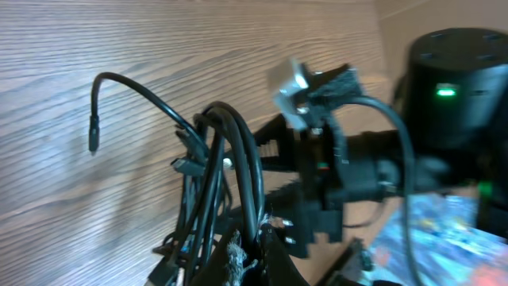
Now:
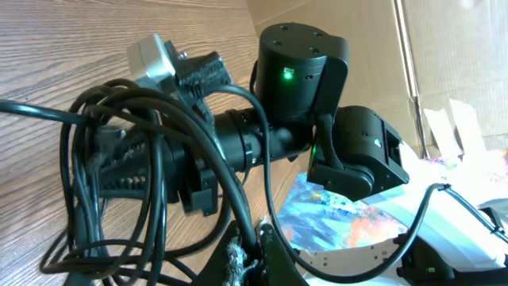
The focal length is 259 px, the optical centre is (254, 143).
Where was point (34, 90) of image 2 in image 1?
[169, 81]
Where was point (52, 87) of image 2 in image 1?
[183, 78]
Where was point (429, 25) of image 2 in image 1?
out of view
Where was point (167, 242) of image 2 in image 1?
hidden
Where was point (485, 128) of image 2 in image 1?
out of view
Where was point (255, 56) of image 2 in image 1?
[376, 57]
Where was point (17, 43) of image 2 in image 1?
[163, 39]
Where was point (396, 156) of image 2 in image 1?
moved
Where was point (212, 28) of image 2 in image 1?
[331, 25]
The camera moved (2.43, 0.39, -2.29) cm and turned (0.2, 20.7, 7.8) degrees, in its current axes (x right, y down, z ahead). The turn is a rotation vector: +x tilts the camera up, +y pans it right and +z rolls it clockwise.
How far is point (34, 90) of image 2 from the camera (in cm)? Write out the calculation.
In image 1: (169, 81)
Lens distortion: small
With the camera's turn undone = (169, 81) rotated by (-0.2, -20.7, -7.8) degrees = (35, 90)
Disparity in x = 35 - 34 = 1 px, too small to triangulate
Estimated depth ≈ 31.2 cm
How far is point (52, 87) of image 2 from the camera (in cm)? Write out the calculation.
In image 1: (183, 78)
Lens distortion: small
With the camera's turn undone = (183, 78) rotated by (-0.2, -20.7, -7.8) degrees = (55, 86)
Disparity in x = 55 - 52 = 3 px, too small to triangulate
Estimated depth ≈ 33.0 cm
